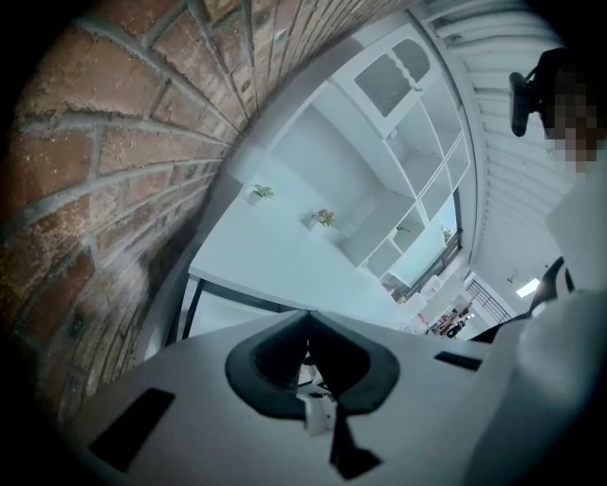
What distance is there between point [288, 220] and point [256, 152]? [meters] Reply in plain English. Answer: Between point [288, 220] and point [256, 152], the distance is 0.376 metres.
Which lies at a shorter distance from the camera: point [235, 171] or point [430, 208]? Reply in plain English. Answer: In the comparison between point [235, 171] and point [430, 208], the closer to the camera is point [235, 171].
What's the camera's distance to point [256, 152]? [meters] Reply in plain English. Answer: The range from the camera to point [256, 152] is 0.607 metres.
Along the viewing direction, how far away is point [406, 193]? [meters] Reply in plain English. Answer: The camera is separated from point [406, 193] by 0.671 metres.
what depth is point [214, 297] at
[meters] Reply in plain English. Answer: From where the picture was taken, point [214, 297] is about 0.265 metres away.
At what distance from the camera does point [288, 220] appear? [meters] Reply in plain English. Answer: Seen from the camera, point [288, 220] lies at a depth of 0.645 metres.
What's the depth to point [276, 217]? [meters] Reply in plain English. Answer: The distance between the lens and point [276, 217] is 0.556 metres.
